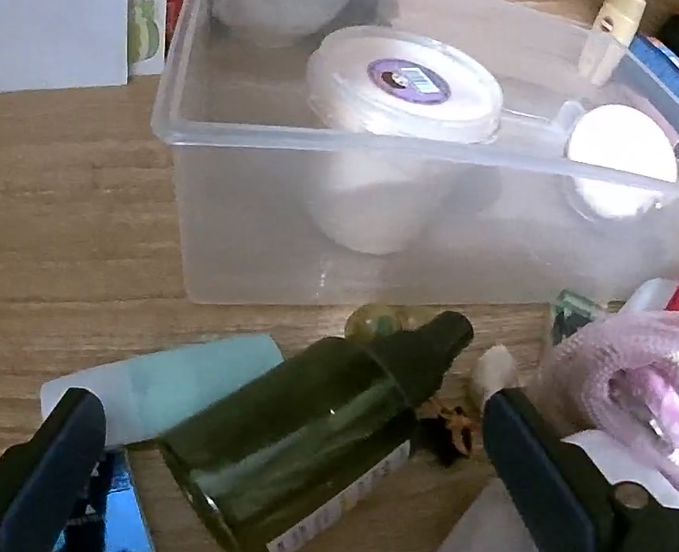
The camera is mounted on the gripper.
Find the real distance, not the image one, between the surface at x=14, y=53 and the surface at x=379, y=538. (in mm) Answer in JSON.
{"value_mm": 269}
Of the surface at x=88, y=125 and the surface at x=587, y=197, which is a longer way from the camera? Answer in JSON.
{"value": "surface at x=88, y=125"}
I need the actual distance from the surface at x=587, y=197 to the surface at x=470, y=116, not the on-screen one. (in mm) Answer in JSON.
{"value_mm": 46}
Does the surface at x=470, y=116 appear closer to the camera than the surface at x=379, y=538 in this picture? Answer in JSON.
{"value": false}
How far is the surface at x=14, y=53 from me, looking through this camera (mm)? Answer in JSON.
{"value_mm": 190}
For my depth test, please say which of the surface at x=196, y=240 and the surface at x=249, y=397 is the farther object. Answer in JSON.
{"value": "surface at x=196, y=240"}
